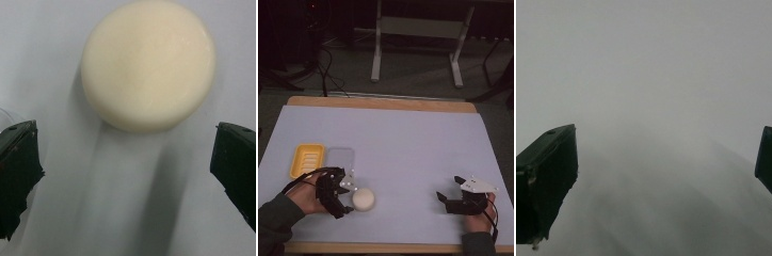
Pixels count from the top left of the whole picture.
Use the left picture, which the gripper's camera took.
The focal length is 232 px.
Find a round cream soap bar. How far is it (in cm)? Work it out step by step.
Position in the image: (148, 63)
Edge pixels: (81, 66), (214, 66)
Apparent size = 214 - 81 = 133 px
Actual size ≈ 6.2 cm
Distance from the camera = focal length · actual size / apparent size = 232 · 6.2 / 133 = 10.8 cm
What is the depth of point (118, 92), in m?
0.11
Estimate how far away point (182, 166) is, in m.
0.14
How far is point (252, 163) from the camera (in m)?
0.07
